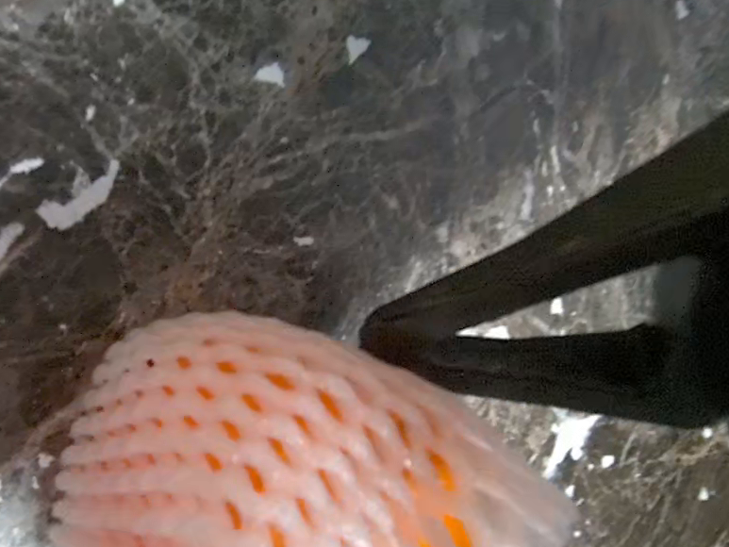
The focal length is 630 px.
Prompt: Am I right that the spot at pixel [153, 22] is closer to the camera than the spot at pixel [171, 434], or not?
Response: No

Prompt: hey which is further back, the spot at pixel [270, 152] or the spot at pixel [74, 299]
Use a full sentence.
Response: Of the spot at pixel [270, 152] and the spot at pixel [74, 299], the more remote from the camera is the spot at pixel [270, 152].

Prompt: Ranking the spot at pixel [245, 436] and the spot at pixel [87, 364] by distance from the camera, which comes out farther? Use a full sentence.
Response: Measured from the camera, the farther of the spot at pixel [245, 436] and the spot at pixel [87, 364] is the spot at pixel [87, 364].

